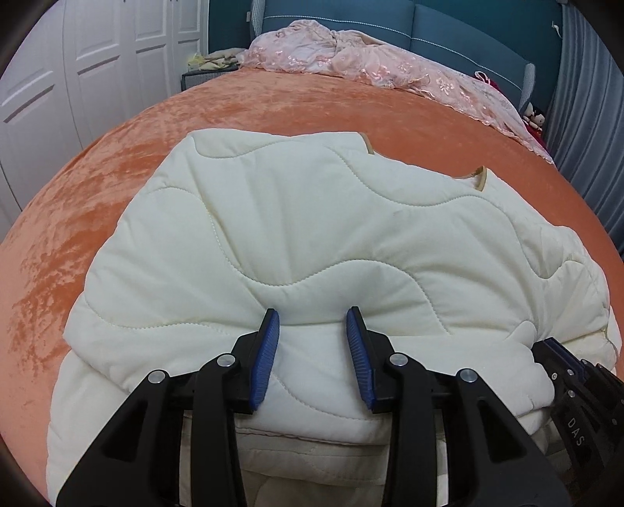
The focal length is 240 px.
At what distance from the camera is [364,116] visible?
1.318ft

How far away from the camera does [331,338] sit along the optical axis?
10.8 centimetres

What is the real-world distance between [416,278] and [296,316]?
0.063 meters

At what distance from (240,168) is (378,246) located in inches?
3.80

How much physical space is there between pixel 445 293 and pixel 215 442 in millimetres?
118

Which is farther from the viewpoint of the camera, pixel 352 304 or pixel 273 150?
pixel 273 150

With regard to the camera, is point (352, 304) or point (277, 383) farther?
point (352, 304)

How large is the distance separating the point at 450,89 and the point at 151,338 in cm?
128.3

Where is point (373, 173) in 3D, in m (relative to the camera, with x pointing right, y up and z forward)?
(0.037, 0.049, 0.136)

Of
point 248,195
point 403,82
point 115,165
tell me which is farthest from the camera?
point 403,82

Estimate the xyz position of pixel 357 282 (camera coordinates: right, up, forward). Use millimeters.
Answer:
(23, -14, 117)

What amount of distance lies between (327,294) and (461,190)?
0.109 metres

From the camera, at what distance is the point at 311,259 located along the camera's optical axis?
121 mm

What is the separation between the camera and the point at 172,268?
110 mm

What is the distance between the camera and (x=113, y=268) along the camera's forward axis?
99 millimetres

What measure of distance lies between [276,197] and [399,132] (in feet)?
1.142

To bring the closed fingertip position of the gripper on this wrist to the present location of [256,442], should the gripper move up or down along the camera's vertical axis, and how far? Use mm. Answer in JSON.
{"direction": "down", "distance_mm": 37}

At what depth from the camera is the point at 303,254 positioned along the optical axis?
121mm

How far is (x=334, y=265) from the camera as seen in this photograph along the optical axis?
0.393ft

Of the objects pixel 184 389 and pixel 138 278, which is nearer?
pixel 184 389

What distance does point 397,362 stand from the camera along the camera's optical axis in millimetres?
72

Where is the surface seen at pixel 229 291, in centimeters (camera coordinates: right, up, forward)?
(-4.0, -1.8, 11.2)

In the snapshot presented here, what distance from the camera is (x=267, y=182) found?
0.442 feet

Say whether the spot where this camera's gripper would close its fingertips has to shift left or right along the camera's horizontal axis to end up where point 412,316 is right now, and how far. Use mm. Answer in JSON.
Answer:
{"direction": "right", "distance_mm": 51}

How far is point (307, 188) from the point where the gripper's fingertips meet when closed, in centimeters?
7.2

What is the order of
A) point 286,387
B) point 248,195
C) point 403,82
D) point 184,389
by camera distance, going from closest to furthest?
point 184,389
point 286,387
point 248,195
point 403,82

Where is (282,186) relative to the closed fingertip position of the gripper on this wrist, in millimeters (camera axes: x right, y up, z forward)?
(-16, 74, 3)
